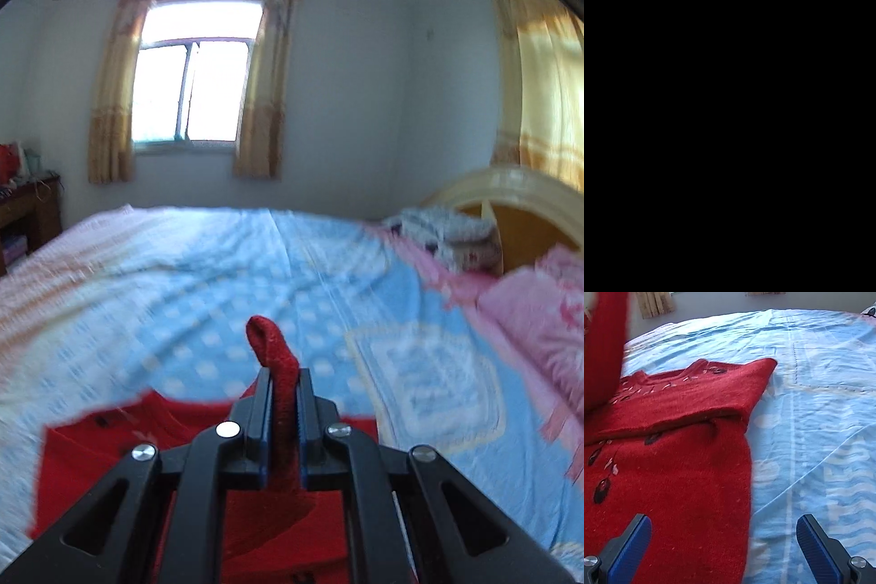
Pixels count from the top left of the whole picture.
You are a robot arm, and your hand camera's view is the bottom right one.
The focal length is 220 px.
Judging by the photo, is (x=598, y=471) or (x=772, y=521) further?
(x=598, y=471)

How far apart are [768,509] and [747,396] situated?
0.135m

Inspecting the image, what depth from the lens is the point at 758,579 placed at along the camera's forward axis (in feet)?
0.365

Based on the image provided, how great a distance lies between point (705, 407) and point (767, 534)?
14.6 centimetres

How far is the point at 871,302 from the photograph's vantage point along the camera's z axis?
4.908 ft

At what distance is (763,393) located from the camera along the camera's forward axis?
0.280 meters

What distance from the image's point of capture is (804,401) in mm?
253

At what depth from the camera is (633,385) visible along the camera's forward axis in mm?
402

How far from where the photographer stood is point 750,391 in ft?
0.814

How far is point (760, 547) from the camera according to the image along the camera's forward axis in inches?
4.96

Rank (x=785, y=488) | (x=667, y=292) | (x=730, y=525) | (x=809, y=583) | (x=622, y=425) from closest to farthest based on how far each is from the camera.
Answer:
(x=809, y=583)
(x=730, y=525)
(x=785, y=488)
(x=622, y=425)
(x=667, y=292)

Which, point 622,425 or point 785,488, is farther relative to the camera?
point 622,425

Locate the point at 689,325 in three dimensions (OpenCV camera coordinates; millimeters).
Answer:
(-217, -632, 1077)

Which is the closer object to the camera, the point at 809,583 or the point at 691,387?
the point at 809,583

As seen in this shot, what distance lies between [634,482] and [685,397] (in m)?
0.138

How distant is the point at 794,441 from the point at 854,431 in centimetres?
6.5

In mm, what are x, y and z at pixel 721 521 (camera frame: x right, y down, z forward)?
(-5, 56, 139)

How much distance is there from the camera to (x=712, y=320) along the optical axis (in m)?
1.110

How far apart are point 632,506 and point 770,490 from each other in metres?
0.113

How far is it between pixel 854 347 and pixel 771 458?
0.416 metres

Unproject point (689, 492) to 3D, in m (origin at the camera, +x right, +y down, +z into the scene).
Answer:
(-0.031, 0.042, 0.162)

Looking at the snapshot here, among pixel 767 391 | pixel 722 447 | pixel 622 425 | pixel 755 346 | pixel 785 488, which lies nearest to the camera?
pixel 785 488

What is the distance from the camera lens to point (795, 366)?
0.342 metres
